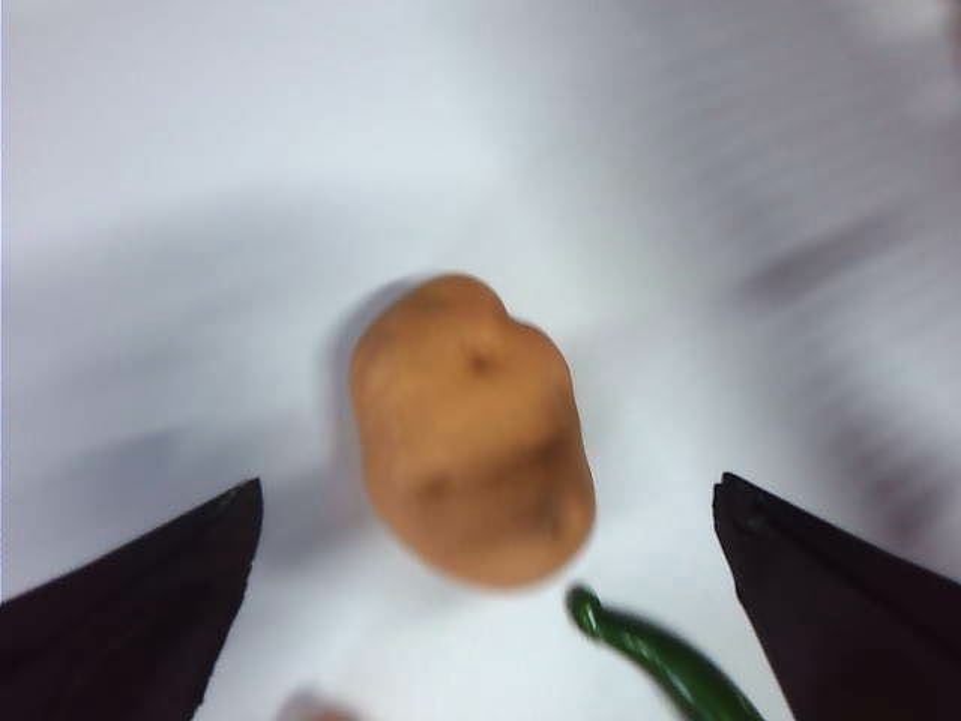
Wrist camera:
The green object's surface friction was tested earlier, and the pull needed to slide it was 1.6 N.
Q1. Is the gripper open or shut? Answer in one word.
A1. Open

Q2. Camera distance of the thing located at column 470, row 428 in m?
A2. 0.179 metres

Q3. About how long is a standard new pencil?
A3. About 19 cm (7.5 inches)

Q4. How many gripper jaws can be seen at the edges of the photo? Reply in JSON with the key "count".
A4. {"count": 2}

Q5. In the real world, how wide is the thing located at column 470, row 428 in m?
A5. 0.064 metres

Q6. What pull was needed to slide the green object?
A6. 1.6 N

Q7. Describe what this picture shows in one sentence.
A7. A lumpy brownish-orange object that looks like a potato lies on a white surface between two dark gripper jaws, with a shiny green pepper-like object near it and a blurry background.

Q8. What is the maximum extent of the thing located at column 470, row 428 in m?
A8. 0.091 metres

